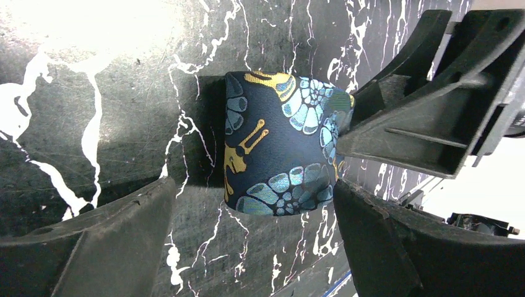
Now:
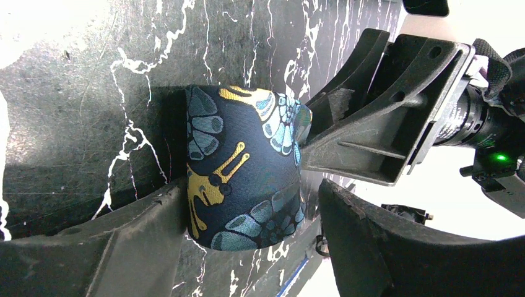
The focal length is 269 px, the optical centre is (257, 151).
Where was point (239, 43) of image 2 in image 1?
[278, 45]
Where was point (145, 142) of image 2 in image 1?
[194, 128]
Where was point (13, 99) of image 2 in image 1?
[104, 93]
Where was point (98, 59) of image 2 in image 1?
[159, 63]
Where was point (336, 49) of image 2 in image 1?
[390, 46]
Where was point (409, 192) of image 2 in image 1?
[496, 205]
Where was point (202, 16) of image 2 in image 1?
[243, 24]
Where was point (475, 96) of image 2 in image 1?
out of view
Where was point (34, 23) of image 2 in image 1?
[118, 41]
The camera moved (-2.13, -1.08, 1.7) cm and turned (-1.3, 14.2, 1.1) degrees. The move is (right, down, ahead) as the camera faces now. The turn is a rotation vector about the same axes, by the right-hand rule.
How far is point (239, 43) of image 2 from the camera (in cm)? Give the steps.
Match in image 1: (278, 45)
Lens distortion: small
Without the rotation = (278, 45) rotated by (1.3, -14.2, -1.1) degrees = (209, 37)
Parallax in x = 209 - 239 = -30 px
Pixels from centre = 209 - 257 = -48 px
Depth = (focal length * move right - pixels from centre * move ahead) / parallax = (269 * (-2.13) - (-48) * 1.7) / (-30) = (-572.97 - (-81.6)) / (-30) = -491.37 / (-30) = 16.4 cm
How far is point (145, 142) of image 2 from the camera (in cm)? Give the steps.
Match in image 1: (194, 128)
Lens distortion: small
Without the rotation = (194, 128) rotated by (1.3, -14.2, -1.1) degrees = (117, 121)
Parallax in x = 117 - 145 = -28 px
Pixels from centre = 117 - 257 = -140 px
Depth = (focal length * move right - pixels from centre * move ahead) / parallax = (269 * (-2.13) - (-140) * 1.7) / (-28) = (-572.97 - (-238)) / (-28) = -334.97 / (-28) = 12.0 cm
